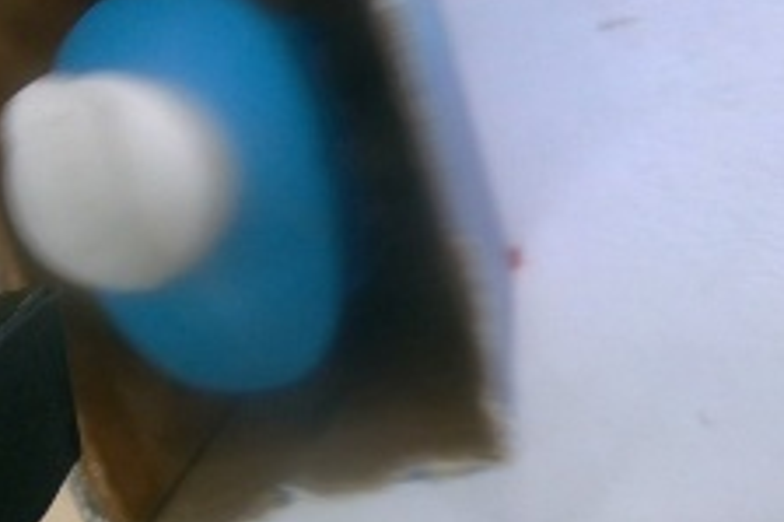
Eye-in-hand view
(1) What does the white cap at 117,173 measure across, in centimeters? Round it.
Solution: Roughly 3cm.
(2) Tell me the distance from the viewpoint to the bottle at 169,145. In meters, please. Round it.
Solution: Roughly 0.11m.
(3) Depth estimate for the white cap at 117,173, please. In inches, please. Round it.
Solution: Roughly 4in.
